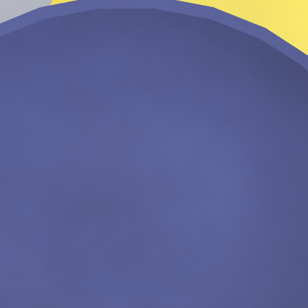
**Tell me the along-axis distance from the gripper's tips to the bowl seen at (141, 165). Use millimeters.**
43 mm

